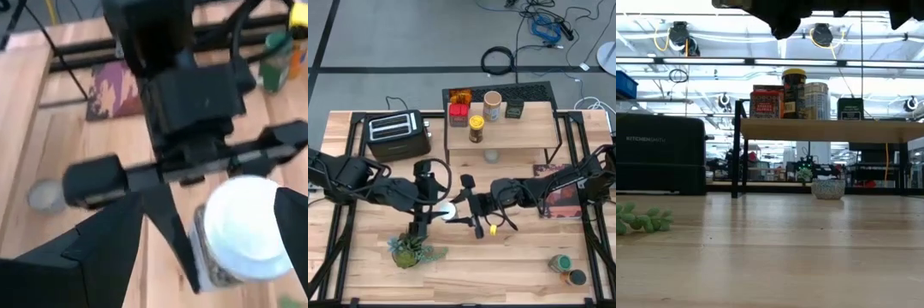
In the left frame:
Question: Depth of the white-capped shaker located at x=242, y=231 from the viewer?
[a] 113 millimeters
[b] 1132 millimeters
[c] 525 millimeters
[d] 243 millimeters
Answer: a

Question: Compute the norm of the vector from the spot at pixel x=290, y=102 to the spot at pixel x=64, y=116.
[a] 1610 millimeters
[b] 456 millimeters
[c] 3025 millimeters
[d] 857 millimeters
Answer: b

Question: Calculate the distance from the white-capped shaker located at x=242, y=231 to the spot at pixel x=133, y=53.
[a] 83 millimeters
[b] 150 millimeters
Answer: b

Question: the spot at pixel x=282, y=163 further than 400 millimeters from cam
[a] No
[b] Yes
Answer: a

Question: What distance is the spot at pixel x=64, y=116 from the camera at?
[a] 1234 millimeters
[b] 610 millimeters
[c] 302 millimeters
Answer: b

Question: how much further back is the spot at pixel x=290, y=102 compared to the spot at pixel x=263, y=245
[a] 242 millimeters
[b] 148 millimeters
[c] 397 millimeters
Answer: c

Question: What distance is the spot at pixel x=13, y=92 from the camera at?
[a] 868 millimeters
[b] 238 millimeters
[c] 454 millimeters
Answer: c

